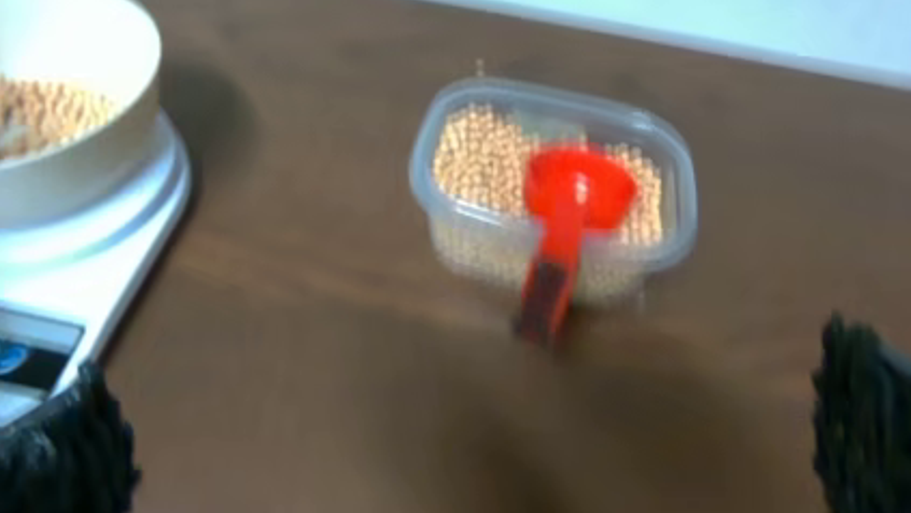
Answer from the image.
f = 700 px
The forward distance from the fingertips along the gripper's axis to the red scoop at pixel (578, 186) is 28.1 cm.
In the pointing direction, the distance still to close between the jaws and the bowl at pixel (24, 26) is 34.8 cm.
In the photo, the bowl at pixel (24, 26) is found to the left of the gripper.
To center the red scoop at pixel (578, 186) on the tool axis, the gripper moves 7.2 cm right and 10.2 cm down.
